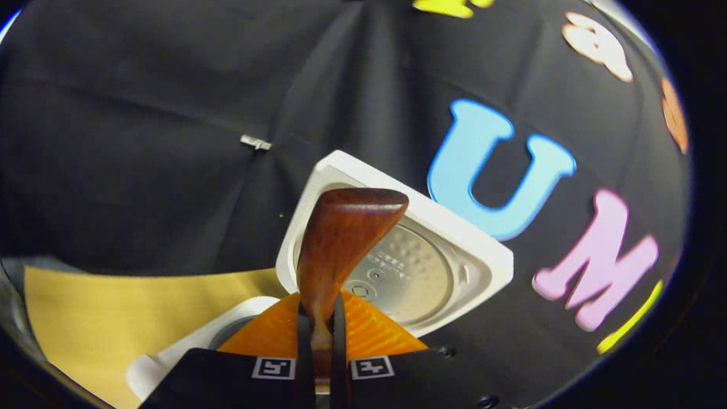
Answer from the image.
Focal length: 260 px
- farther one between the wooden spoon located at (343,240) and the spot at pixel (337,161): spot at pixel (337,161)
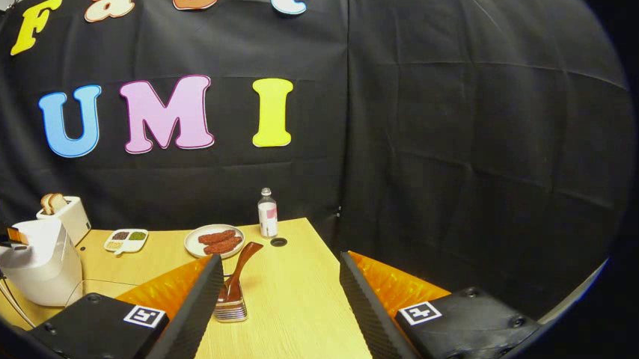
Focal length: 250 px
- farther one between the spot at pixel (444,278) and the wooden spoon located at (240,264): spot at pixel (444,278)
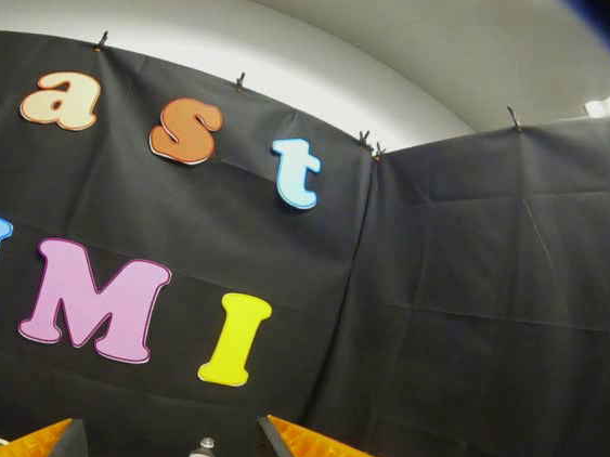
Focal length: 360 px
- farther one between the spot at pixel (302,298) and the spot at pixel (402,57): spot at pixel (402,57)
